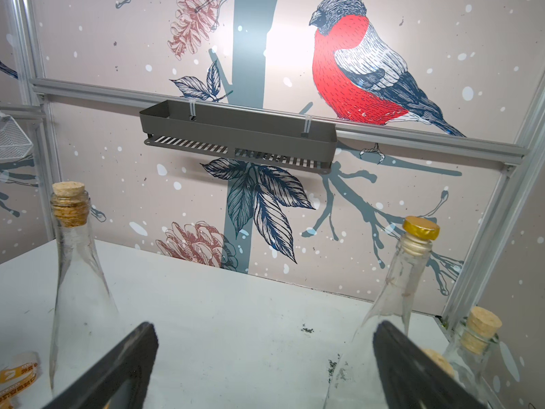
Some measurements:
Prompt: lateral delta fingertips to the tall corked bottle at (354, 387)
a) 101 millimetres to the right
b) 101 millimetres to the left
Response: a) 101 millimetres to the right

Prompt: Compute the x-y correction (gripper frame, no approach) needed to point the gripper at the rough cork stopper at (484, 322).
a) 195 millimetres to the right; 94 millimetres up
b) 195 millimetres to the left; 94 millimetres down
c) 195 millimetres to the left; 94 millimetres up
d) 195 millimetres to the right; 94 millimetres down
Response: d) 195 millimetres to the right; 94 millimetres down

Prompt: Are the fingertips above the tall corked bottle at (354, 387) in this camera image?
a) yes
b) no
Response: a) yes

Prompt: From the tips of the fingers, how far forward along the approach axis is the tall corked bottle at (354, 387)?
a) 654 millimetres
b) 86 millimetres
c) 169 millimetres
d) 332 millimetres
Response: b) 86 millimetres

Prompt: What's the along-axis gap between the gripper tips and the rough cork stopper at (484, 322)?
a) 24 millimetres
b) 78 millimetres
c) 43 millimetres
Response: b) 78 millimetres

